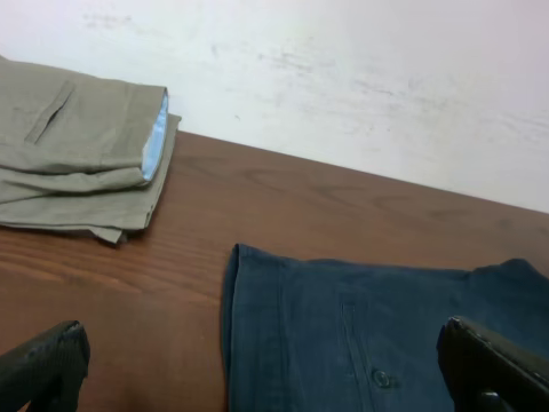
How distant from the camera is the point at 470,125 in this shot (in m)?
0.626

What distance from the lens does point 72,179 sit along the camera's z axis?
13.35 inches

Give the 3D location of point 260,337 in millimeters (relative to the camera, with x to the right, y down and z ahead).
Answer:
(-12, 104, 295)

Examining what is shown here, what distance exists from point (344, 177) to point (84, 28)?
1.456ft

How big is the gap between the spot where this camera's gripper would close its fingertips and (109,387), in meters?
0.193

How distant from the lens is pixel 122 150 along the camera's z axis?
0.403 meters

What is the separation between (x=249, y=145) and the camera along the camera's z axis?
2.018 ft

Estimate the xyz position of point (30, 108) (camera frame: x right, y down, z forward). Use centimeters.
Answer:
(-28.2, -11.3, 41.8)

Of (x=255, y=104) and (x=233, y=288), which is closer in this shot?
(x=233, y=288)

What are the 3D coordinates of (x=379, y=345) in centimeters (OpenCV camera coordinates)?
(9.2, 12.3, 33.1)

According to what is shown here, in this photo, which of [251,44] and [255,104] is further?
[255,104]

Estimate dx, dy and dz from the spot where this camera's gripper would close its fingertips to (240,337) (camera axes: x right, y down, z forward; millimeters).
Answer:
(-23, 69, 197)

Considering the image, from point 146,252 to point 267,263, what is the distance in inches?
4.59

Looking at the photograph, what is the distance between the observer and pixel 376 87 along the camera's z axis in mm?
581

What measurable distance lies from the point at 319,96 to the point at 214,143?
181 mm

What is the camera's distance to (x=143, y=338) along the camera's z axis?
27.2 centimetres

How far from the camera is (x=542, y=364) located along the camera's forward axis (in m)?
0.070

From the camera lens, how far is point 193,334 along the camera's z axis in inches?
11.30

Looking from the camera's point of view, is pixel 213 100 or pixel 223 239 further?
pixel 213 100

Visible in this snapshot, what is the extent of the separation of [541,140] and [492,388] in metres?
0.729

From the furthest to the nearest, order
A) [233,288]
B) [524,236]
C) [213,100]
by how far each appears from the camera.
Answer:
1. [524,236]
2. [213,100]
3. [233,288]

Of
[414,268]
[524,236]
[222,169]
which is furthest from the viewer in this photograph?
[524,236]

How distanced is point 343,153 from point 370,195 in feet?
0.306

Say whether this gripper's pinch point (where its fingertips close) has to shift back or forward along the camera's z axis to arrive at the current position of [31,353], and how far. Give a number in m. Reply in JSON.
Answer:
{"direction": "back", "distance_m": 0.022}

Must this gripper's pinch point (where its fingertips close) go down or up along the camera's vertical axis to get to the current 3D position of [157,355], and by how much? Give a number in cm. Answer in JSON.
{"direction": "down", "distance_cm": 7.3}

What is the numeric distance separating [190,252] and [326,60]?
0.362 metres

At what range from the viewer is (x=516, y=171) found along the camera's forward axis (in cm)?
67.9
